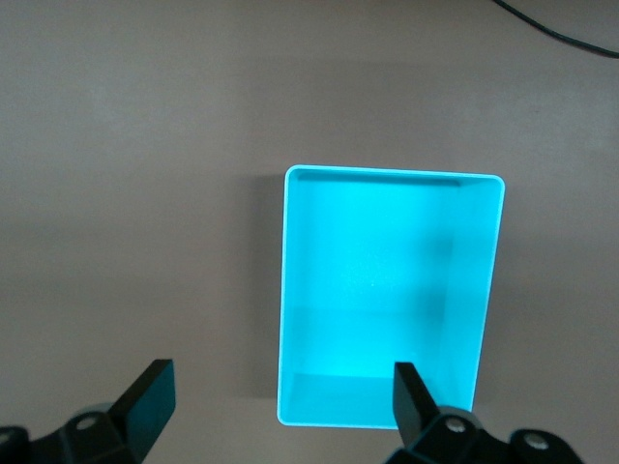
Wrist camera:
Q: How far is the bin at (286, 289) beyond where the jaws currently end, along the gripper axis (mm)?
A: 271 mm.
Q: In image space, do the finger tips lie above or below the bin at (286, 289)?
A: Below.
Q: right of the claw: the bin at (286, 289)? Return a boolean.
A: False
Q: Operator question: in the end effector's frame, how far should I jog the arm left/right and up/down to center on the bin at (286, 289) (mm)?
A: Left by 16 mm, down by 37 mm.
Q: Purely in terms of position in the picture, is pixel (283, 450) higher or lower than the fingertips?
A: Lower.
